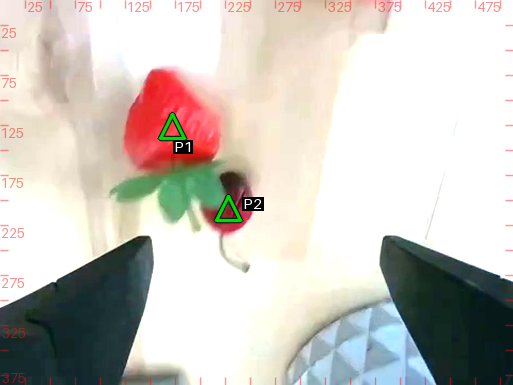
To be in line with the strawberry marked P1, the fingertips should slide 3.3 cm to the left.
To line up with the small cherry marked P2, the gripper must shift left.
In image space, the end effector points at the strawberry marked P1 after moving up.
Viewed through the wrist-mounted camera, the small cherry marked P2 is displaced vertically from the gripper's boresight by 0.2 cm up.
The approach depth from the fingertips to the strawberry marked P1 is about 1.4 cm.
